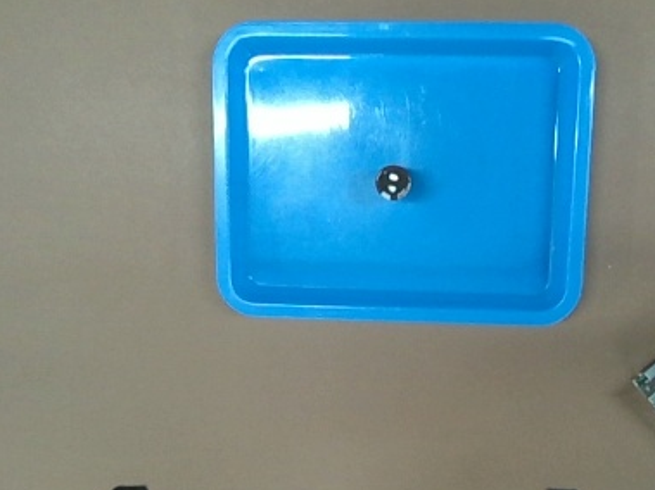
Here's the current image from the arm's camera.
Compute the depth of the spot at pixel 185,263 in camera coordinates.
[A] 11 centimeters [B] 36 centimeters [C] 66 centimeters [D] 20 centimeters
[C] 66 centimeters
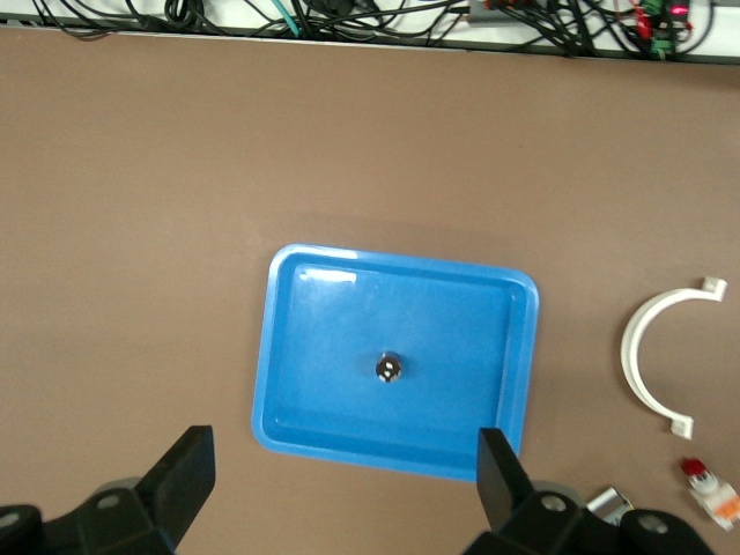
Compute the depth of the spot at pixel 10,339 in camera coordinates.
[A] 14 centimeters [B] 29 centimeters [C] 61 centimeters
[C] 61 centimeters
